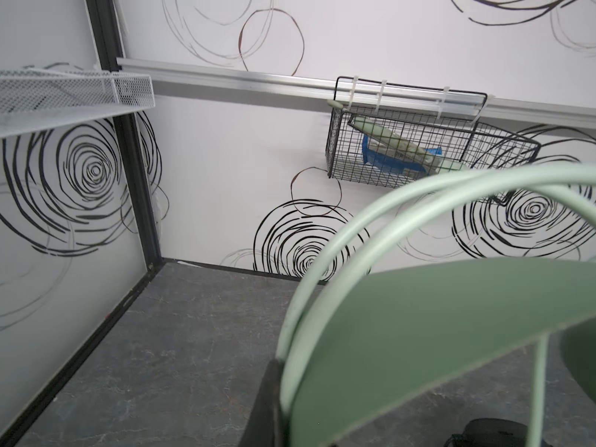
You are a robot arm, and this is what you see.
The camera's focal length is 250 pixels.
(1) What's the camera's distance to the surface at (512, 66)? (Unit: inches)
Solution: 17.8in
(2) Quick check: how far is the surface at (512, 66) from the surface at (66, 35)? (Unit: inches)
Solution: 29.5in
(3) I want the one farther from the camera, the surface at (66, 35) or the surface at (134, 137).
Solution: the surface at (134, 137)
